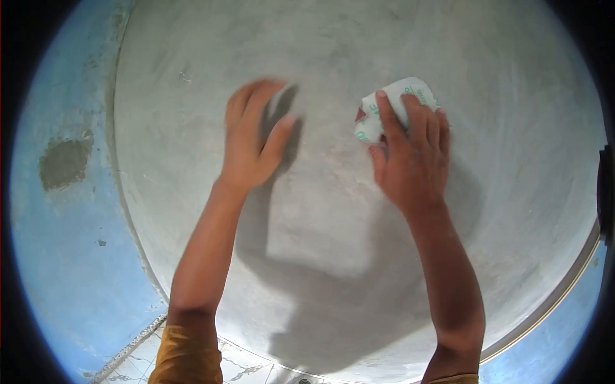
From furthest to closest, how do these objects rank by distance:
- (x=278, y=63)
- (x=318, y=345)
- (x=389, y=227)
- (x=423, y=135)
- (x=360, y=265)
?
(x=318, y=345) → (x=360, y=265) → (x=389, y=227) → (x=278, y=63) → (x=423, y=135)

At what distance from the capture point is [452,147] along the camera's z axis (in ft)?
0.759

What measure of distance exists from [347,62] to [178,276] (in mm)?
410

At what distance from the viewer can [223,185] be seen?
244 mm

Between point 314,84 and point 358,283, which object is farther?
point 358,283

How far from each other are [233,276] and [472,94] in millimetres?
709

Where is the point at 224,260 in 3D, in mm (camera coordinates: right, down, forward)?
(-141, 105, 283)

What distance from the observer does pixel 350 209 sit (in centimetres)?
32.4

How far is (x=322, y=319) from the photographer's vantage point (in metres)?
0.507

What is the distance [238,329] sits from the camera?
32.14 inches

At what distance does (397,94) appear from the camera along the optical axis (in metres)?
0.224

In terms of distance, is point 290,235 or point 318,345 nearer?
point 290,235

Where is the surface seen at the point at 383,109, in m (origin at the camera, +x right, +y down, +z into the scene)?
(0.090, -0.109, 0.223)

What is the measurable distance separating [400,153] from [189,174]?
0.427 metres

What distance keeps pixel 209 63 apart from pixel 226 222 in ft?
0.956

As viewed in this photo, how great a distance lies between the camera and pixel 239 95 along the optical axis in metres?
0.220

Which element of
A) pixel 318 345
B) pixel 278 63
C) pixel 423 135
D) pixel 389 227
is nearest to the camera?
pixel 423 135

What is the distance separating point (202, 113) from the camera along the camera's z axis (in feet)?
1.041

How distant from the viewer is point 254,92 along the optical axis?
0.214 m

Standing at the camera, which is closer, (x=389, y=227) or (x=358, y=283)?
(x=389, y=227)

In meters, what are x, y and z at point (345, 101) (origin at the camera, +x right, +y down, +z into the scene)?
(0.047, -0.132, 0.251)

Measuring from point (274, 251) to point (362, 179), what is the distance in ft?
0.826

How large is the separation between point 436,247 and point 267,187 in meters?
0.289
